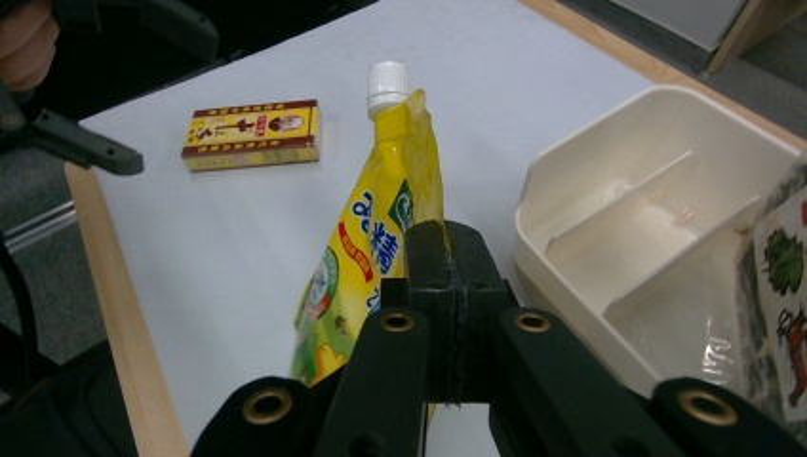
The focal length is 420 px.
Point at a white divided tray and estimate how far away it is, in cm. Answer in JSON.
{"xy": [646, 193], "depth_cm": 28.5}
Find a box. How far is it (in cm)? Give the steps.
Pixel: (254, 136)
Edges: (186, 141), (320, 129)
Size in pixels = sqrt((320 - 186)^2 + (141 - 129)^2) = 135 px
Actual size: about 12.3 cm
Distance = focal length * actual size / size in pixels = 420 * 12.3 / 135 = 38.3 cm
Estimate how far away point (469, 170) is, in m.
0.361
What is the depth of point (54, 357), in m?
0.963
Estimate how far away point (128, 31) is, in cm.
114.8
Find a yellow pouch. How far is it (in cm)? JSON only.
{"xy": [396, 197], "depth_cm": 15.4}
